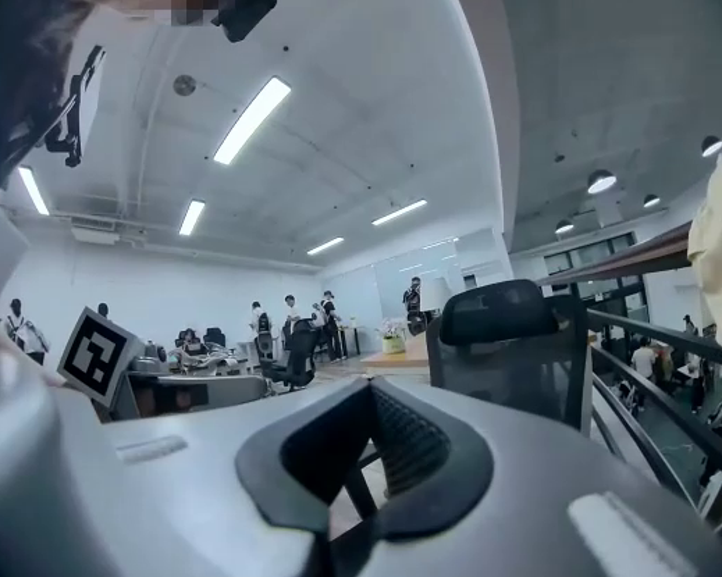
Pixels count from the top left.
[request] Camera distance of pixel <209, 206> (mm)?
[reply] 3812 mm, roughly.
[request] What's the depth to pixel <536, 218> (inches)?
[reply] It's 193.9 in away.
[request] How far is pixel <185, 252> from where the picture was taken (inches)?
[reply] Around 149.8 in.
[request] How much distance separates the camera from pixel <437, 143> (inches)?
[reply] Approximately 122.4 in.
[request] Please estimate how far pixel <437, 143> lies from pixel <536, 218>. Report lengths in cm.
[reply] Estimated: 432.3 cm.
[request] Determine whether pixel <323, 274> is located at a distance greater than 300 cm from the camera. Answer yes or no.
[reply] Yes.
